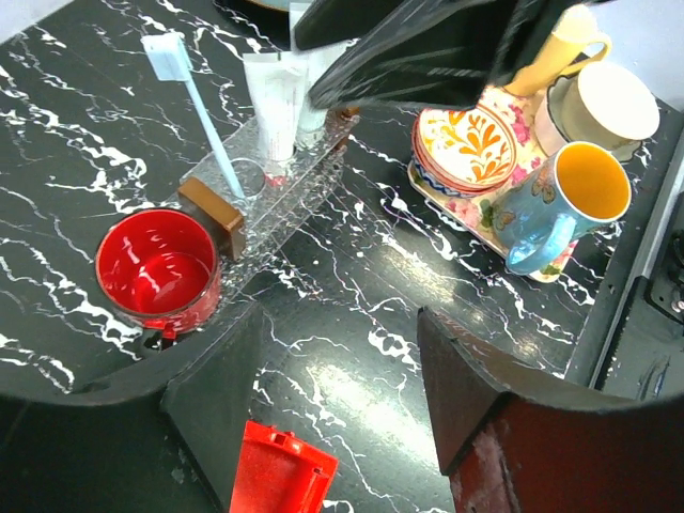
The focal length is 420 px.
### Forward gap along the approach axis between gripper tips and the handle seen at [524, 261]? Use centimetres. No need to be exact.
19 cm

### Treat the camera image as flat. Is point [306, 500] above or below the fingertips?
below

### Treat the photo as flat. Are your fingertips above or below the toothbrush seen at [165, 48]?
below

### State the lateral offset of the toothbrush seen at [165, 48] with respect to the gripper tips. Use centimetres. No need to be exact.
left 11 cm

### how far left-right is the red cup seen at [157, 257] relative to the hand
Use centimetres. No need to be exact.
left 17 cm

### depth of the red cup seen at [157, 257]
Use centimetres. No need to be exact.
38 cm

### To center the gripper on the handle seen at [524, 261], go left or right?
right

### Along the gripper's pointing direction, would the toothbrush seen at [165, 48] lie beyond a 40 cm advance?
nope

